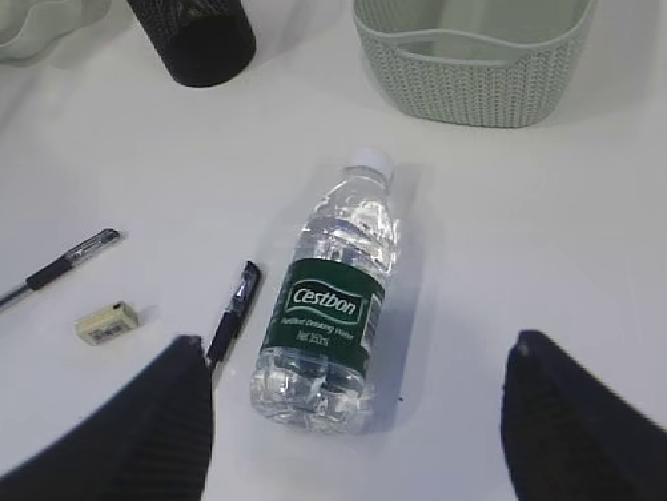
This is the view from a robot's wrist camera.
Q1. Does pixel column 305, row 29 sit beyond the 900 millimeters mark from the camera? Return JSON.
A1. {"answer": false}

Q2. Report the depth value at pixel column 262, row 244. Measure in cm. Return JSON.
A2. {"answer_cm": 45.2}

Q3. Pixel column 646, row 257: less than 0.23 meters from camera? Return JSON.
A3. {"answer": false}

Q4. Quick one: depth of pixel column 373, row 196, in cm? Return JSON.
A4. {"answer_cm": 40.3}

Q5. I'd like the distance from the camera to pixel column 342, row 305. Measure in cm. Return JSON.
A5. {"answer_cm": 35.4}

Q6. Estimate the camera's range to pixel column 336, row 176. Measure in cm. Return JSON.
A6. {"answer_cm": 46.7}

